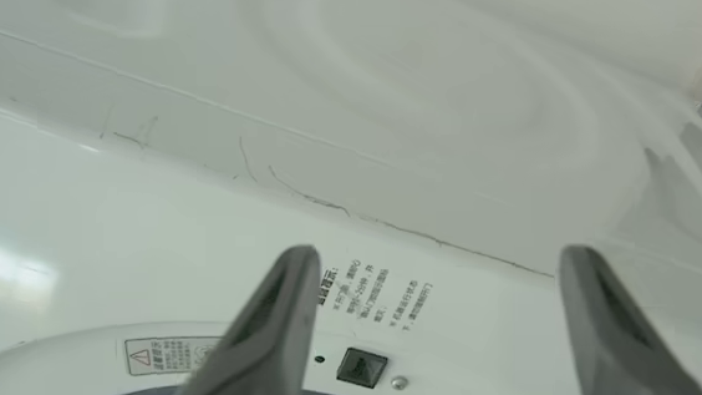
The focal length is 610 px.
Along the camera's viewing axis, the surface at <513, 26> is 67.5 cm out.
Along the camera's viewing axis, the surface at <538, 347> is 28.2 cm out.
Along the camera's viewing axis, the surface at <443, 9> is 62.3 cm out.
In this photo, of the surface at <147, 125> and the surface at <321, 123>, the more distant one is the surface at <321, 123>.
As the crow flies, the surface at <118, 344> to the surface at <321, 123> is 15.4 cm.
